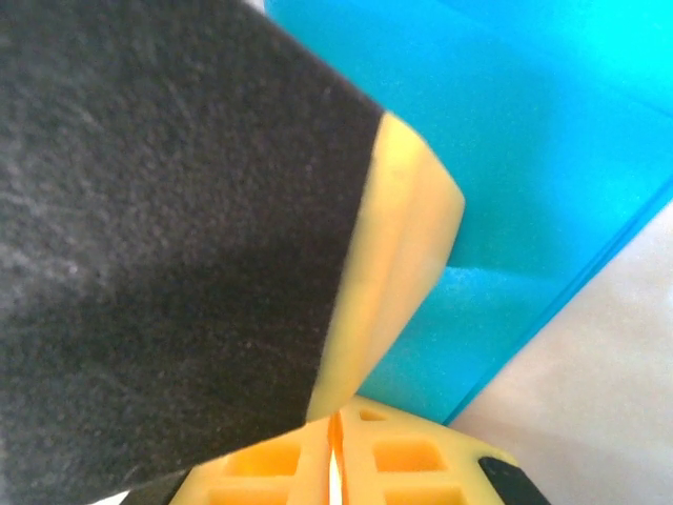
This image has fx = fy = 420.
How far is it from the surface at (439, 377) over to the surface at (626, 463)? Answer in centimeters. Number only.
3.1
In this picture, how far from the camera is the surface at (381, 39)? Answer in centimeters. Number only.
6.4
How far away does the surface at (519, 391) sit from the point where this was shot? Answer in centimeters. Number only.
7.2
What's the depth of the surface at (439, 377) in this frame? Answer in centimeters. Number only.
7.8
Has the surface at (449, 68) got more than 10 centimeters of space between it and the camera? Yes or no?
No
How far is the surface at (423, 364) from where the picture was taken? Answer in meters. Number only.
0.078
